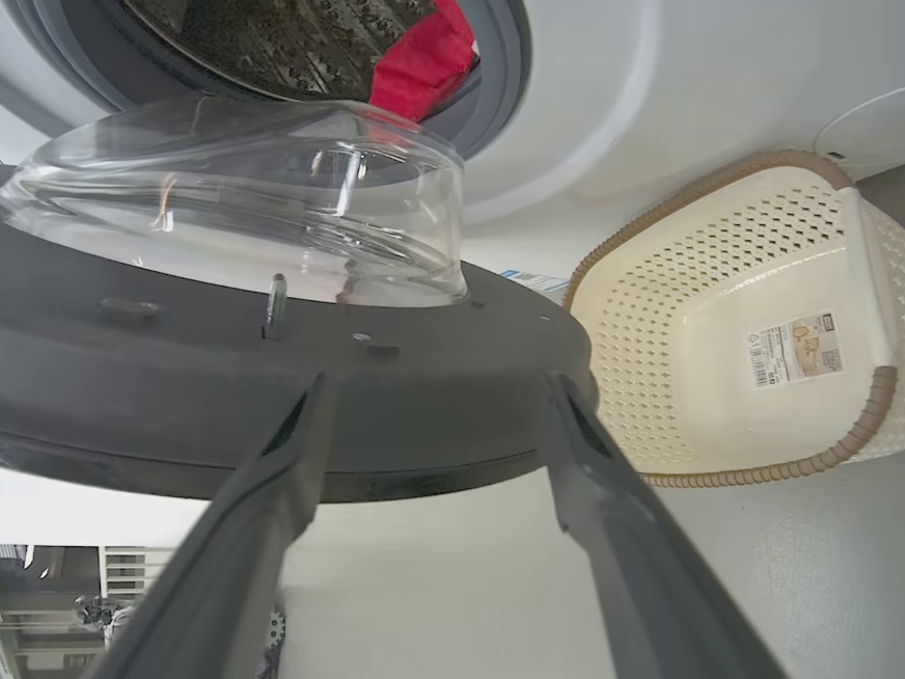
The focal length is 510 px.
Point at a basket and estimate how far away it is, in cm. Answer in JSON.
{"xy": [755, 306], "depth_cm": 47.8}
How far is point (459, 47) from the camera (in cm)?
40.7
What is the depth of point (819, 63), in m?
0.27
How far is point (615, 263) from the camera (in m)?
0.52
